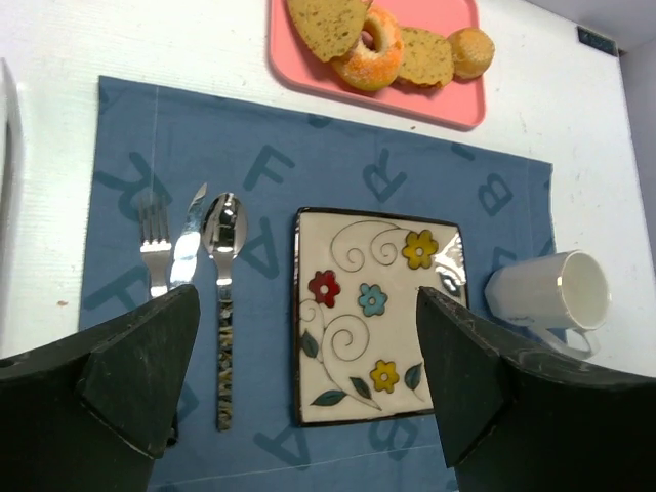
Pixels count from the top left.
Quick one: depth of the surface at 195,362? Its depth is about 35.6 cm.
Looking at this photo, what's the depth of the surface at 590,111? 67.3 cm, roughly.
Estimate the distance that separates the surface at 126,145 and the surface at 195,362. roughly 20.5 cm
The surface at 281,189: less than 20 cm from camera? nope
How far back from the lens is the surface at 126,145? It's 36.1 cm away.
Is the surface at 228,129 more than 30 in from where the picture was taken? nope
